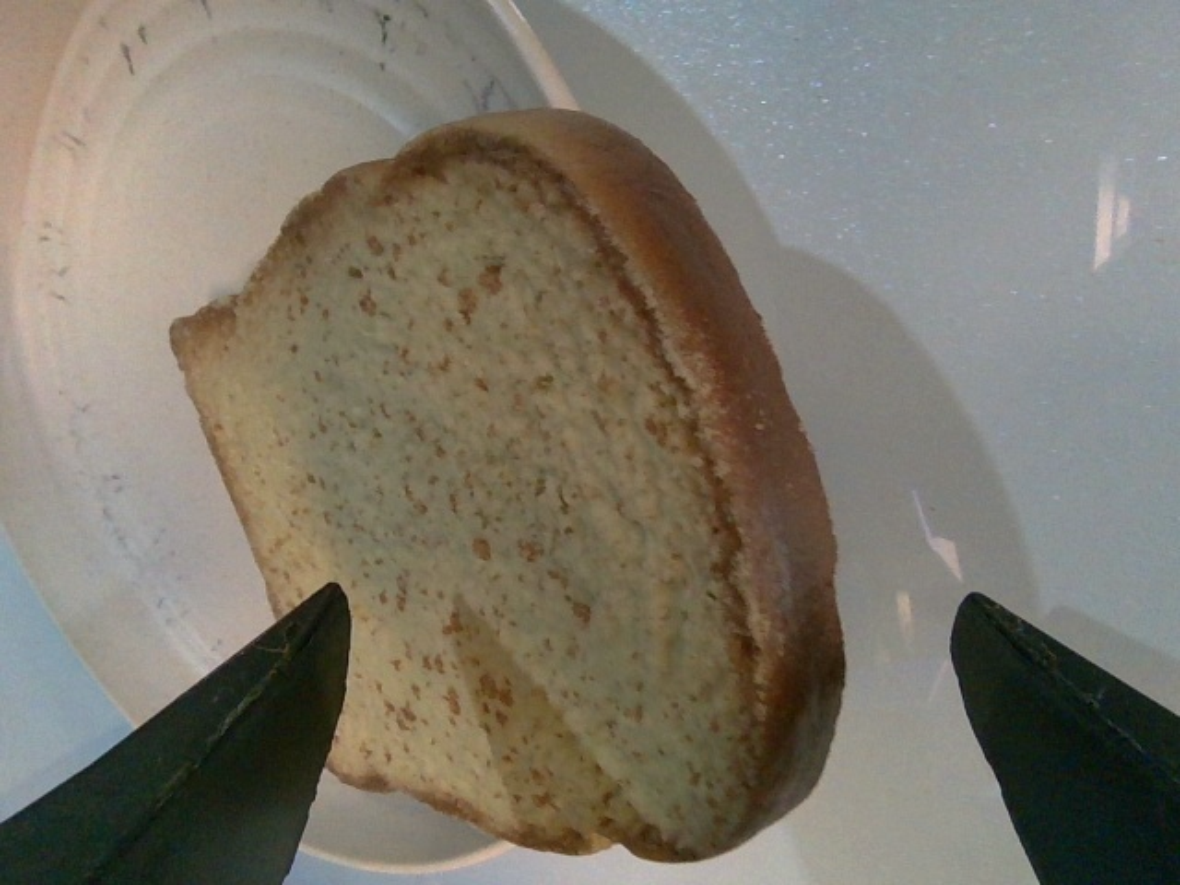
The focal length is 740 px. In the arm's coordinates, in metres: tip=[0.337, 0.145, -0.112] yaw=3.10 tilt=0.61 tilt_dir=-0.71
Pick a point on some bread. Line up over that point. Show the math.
Bread: pixel (489, 395)
Where the gripper would land: (647, 615)
Error right in the image ≈ -0.021 m
Error up in the image ≈ 0.029 m
Image right, in the arm's axes = (cos(yaw), sin(yaw)) = (cos(3.10), sin(3.10)) = (-0.999, 0.042)
Image up, in the arm's axes = (-sin(yaw), cos(yaw)) = (-0.042, -0.999)
Move = error right * image right + error up * image up = -0.021 * (-0.999, 0.042) + 0.029 * (-0.042, -0.999) = (0.020, -0.030) m
Target = tip + move = (0.337, 0.145) + (0.020, -0.030) = (0.357, 0.115) m
Distance to move = sqrt(0.020^2 + (-0.030)^2) = 0.036 m
Lined up before the move (within 0.02 m)? 0.036 >= 0.02, so no
